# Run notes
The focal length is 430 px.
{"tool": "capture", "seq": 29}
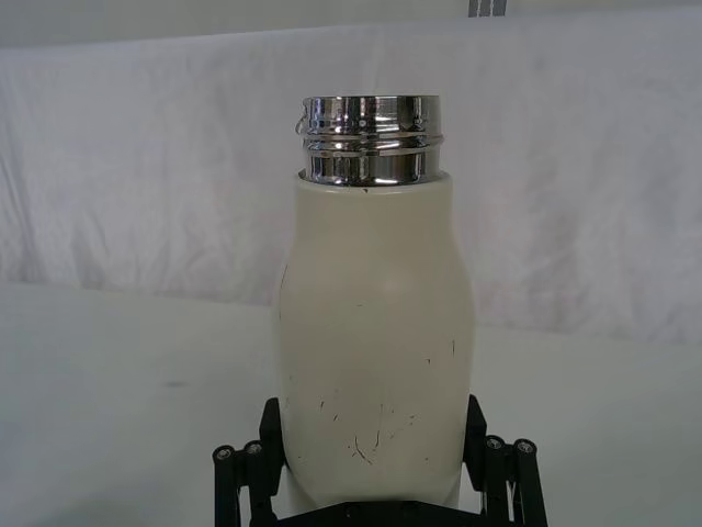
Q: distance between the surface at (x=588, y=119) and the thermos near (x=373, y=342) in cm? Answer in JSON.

{"value_cm": 42.4}

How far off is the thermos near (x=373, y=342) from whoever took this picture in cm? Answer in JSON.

{"value_cm": 12.2}

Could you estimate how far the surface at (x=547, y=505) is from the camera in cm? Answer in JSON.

{"value_cm": 25.3}

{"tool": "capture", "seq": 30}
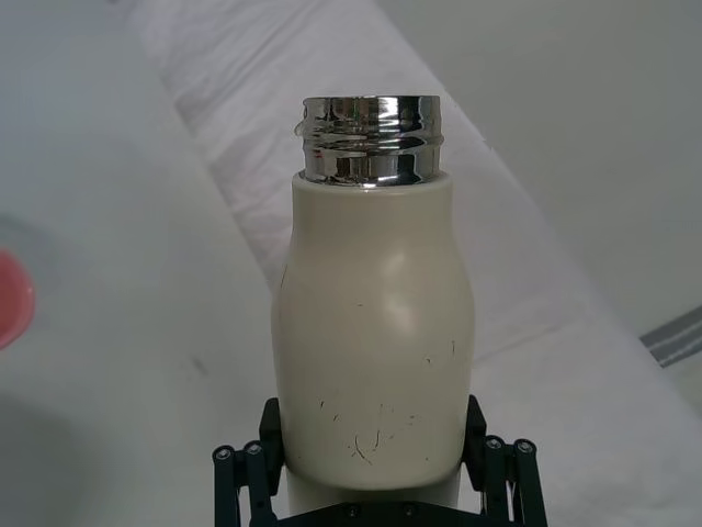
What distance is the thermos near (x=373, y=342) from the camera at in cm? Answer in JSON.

{"value_cm": 12.3}

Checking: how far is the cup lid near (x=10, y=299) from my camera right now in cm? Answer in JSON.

{"value_cm": 20.2}

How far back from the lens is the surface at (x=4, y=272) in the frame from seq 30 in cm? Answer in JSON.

{"value_cm": 20.3}

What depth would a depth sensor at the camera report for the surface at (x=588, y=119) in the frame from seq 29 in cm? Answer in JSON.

{"value_cm": 43.3}

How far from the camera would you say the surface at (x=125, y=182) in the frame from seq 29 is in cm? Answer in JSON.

{"value_cm": 58.1}

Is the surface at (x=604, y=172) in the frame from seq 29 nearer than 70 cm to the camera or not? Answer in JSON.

{"value": true}

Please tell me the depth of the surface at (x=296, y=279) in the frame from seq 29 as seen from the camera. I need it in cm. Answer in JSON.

{"value_cm": 12.9}

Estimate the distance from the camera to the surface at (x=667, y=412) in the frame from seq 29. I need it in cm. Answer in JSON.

{"value_cm": 32.6}

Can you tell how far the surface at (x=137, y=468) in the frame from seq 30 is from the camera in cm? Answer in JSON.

{"value_cm": 28.1}

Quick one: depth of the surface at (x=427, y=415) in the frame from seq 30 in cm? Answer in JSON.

{"value_cm": 13.6}

